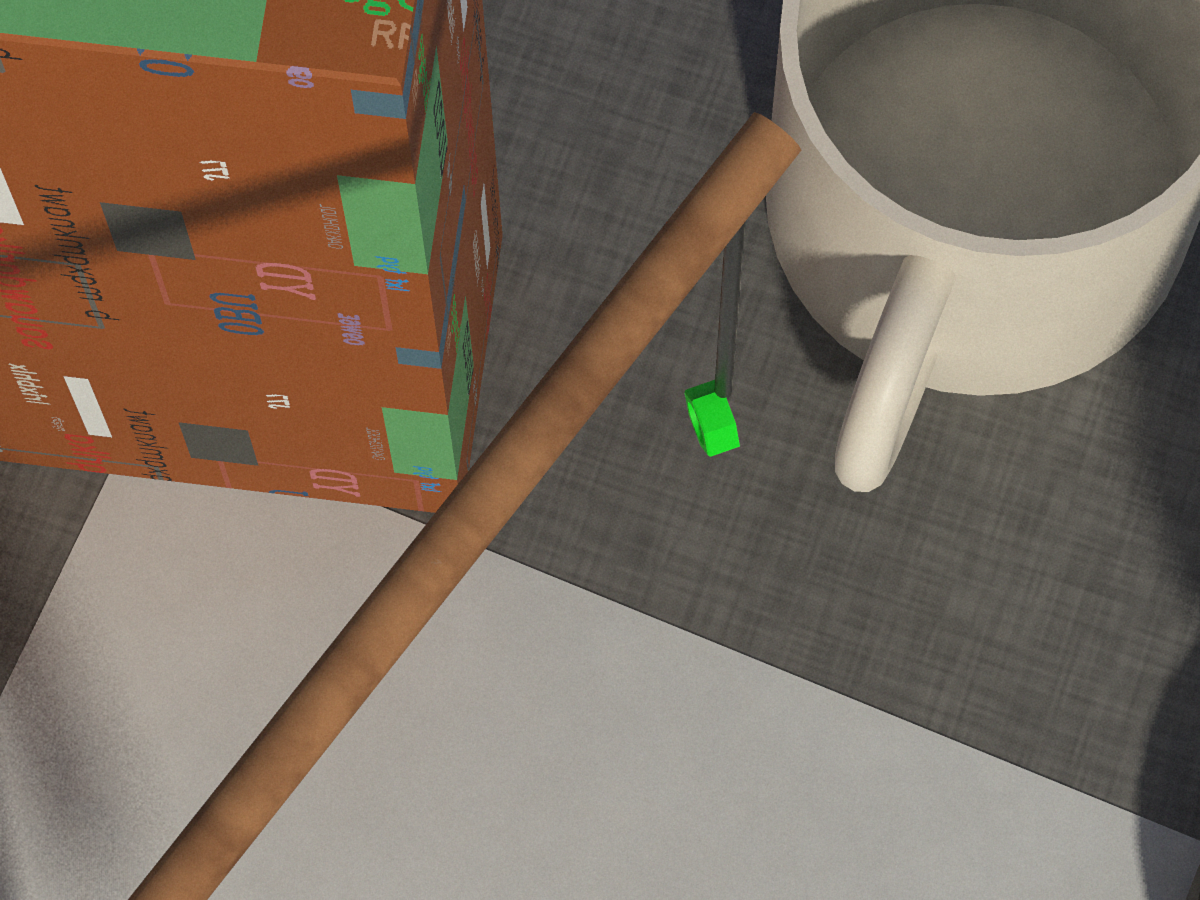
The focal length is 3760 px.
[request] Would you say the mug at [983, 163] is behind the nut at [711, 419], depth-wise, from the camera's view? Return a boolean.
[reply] true
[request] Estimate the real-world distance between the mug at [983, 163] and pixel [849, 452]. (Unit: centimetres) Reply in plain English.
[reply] A string stretched from the mug at [983, 163] to pixel [849, 452] would measure 9.5 cm.
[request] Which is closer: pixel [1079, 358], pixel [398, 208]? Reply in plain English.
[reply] Looking at pixel [1079, 358] and pixel [398, 208], the camera sits closer to pixel [398, 208].
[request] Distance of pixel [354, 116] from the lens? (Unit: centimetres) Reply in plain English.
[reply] Relative to the camera, pixel [354, 116] sits at a depth of 54.3 cm.
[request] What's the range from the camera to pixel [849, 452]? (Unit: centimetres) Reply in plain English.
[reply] The camera is separated from pixel [849, 452] by 67.7 cm.
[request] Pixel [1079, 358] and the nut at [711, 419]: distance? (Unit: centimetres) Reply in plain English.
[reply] Pixel [1079, 358] and the nut at [711, 419] are 17.3 cm apart.
